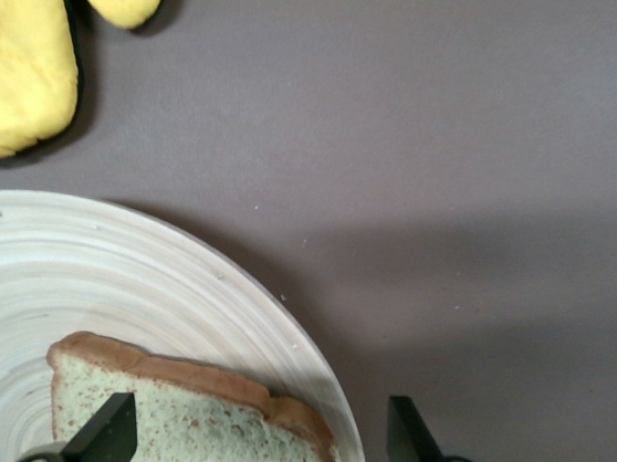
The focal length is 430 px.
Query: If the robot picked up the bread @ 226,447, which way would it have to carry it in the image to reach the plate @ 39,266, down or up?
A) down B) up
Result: B) up
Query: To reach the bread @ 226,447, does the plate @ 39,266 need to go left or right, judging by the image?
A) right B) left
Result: A) right
